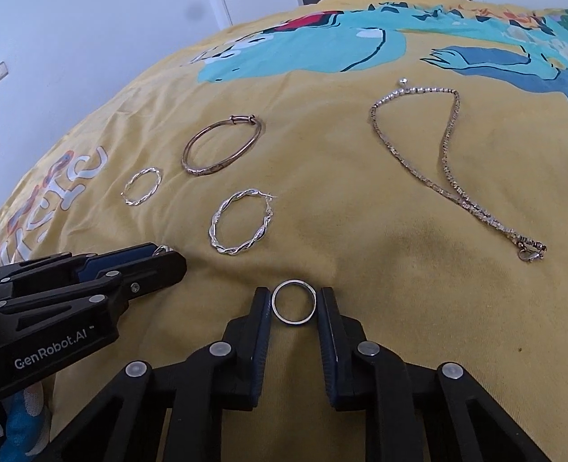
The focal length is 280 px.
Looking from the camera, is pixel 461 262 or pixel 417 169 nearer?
pixel 461 262

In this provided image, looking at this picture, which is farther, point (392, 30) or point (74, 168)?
point (392, 30)

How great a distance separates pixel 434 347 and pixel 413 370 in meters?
0.019

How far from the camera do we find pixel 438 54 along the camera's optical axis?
0.218 m

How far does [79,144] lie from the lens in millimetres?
363

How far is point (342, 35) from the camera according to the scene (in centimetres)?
33.8

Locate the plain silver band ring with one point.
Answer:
[293,302]

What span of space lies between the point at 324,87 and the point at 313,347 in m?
0.206

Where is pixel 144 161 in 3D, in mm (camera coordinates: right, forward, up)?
(-130, 230, 64)

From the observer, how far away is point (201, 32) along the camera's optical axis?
166.5cm

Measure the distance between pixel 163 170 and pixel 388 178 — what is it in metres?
0.171

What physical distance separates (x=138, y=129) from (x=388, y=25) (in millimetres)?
410

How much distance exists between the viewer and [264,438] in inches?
2.94

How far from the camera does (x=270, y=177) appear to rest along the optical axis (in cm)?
15.8

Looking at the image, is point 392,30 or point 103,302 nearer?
point 103,302

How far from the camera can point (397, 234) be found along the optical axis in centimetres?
11.0

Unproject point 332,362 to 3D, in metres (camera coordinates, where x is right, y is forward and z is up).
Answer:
(0.014, 0.072, -0.037)

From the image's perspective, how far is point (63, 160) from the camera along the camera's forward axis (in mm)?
346
